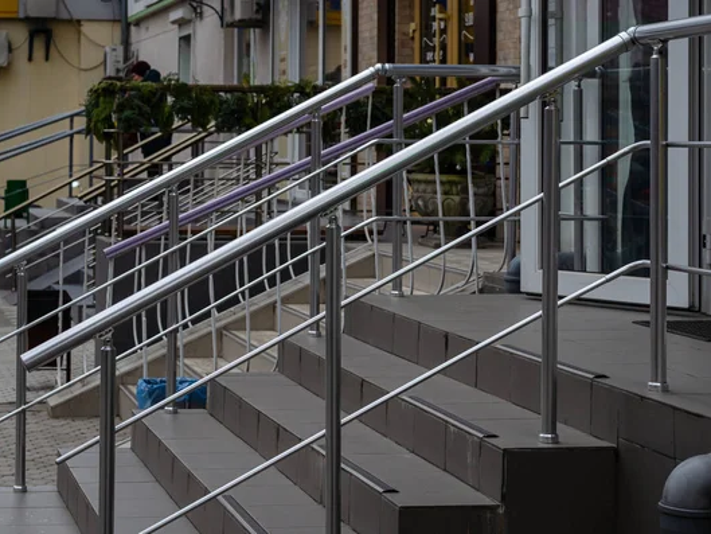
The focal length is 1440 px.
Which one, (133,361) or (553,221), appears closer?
(553,221)

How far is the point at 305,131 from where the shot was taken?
8.91 metres

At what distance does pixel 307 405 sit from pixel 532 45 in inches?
79.9

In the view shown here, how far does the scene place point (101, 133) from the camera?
9154mm

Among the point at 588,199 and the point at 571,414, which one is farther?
the point at 588,199

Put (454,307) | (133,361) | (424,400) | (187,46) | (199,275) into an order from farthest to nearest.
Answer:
(187,46) → (133,361) → (454,307) → (424,400) → (199,275)

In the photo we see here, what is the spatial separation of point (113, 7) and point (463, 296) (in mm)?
16551

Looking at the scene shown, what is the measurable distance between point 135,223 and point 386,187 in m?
2.05

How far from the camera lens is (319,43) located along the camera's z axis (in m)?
13.9

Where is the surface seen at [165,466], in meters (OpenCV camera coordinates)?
(-0.68, 0.71, 5.12)

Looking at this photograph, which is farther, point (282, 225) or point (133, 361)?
point (133, 361)

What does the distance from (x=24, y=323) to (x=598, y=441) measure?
2.87m

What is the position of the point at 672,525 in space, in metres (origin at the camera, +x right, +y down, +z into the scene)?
(0.75, 0.61, 3.39)

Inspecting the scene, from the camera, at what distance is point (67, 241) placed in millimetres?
12950

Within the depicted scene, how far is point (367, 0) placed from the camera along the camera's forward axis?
12289 millimetres

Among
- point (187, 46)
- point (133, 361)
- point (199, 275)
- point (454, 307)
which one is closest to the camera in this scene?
point (199, 275)

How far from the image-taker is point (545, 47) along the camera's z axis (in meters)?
6.18

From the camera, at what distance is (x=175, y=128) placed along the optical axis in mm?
9178

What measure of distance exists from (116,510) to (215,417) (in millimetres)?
912

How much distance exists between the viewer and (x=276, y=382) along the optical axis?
5597mm

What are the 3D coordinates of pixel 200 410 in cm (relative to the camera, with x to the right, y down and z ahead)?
(-63, 58, 583)

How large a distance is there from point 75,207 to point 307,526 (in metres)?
11.1

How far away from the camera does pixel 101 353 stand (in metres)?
3.53
